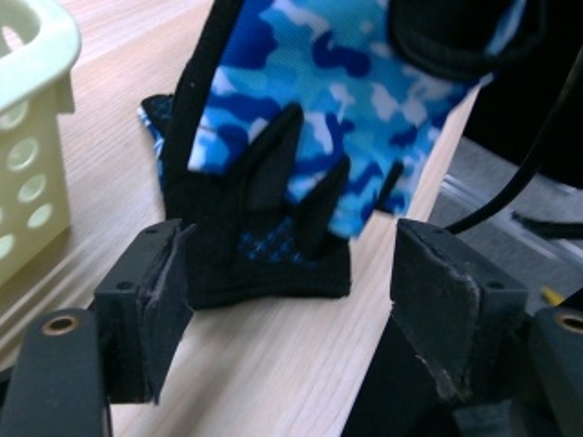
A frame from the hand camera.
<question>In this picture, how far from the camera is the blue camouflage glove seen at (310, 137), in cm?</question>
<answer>Approximately 11.0 cm.</answer>
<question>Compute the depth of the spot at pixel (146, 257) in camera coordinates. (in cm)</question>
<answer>Maybe 7.8 cm.</answer>
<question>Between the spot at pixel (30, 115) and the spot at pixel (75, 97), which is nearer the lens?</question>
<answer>The spot at pixel (30, 115).</answer>
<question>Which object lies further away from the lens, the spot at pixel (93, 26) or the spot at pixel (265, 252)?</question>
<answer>I'd go with the spot at pixel (93, 26).</answer>
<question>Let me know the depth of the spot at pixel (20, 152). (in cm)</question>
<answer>Depth: 9.6 cm.</answer>
